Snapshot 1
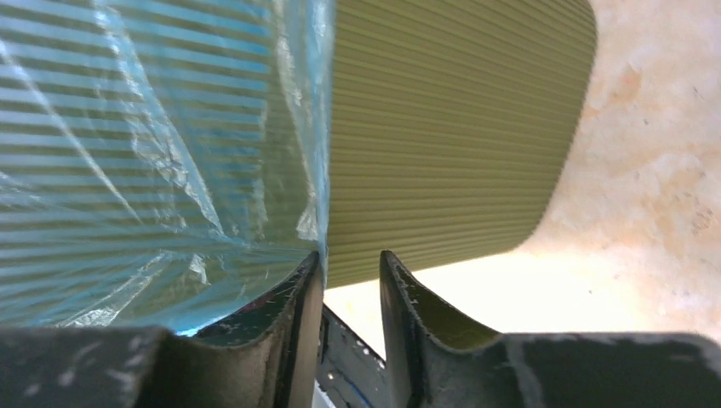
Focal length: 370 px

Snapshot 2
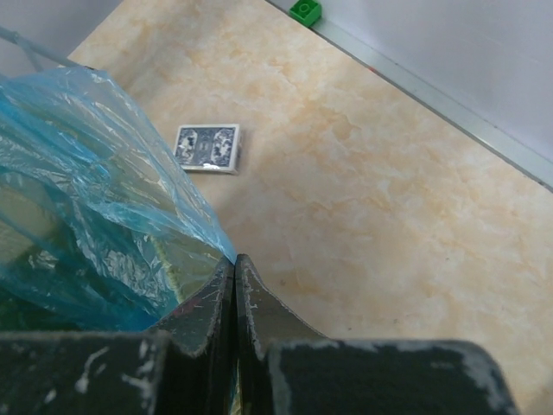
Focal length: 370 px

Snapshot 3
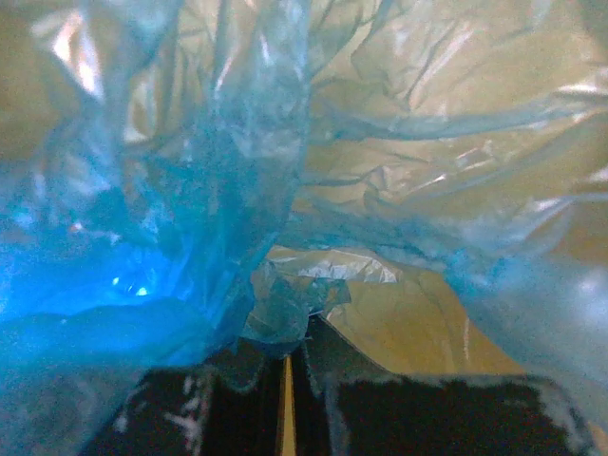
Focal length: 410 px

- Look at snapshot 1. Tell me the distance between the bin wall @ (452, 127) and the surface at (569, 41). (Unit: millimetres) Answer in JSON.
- {"result_mm": 92}
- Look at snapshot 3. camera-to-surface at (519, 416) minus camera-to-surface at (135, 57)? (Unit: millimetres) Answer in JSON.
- {"result_mm": -112}
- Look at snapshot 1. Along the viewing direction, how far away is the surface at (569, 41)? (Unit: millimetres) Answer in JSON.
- {"result_mm": 199}
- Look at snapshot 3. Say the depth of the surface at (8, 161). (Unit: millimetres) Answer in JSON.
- {"result_mm": 147}
